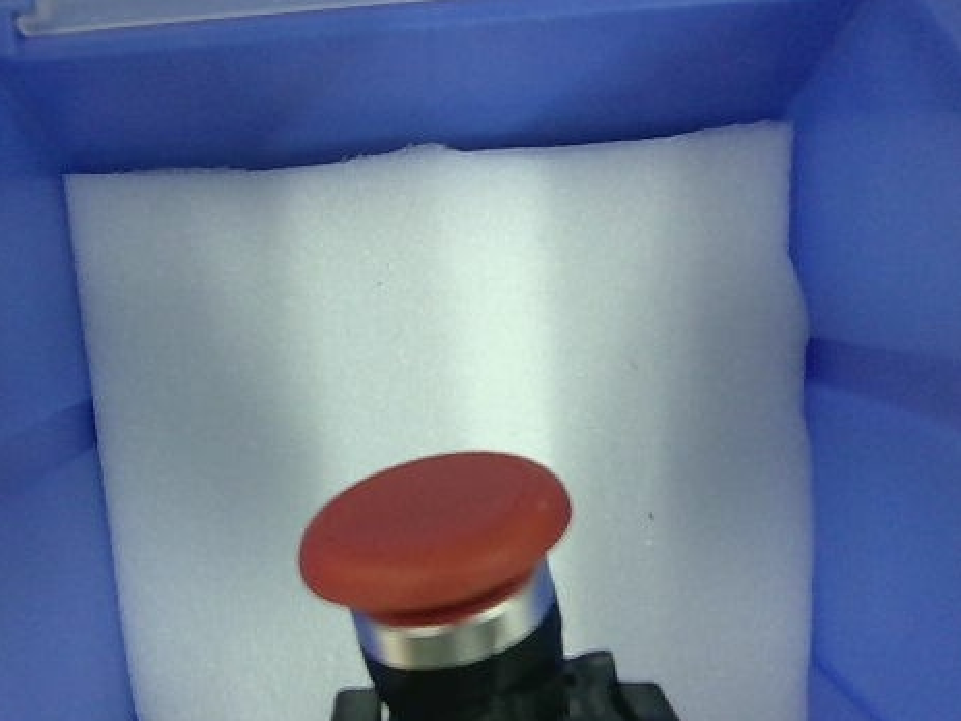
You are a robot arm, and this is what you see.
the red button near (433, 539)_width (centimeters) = 4.1
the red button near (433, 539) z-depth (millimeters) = 137
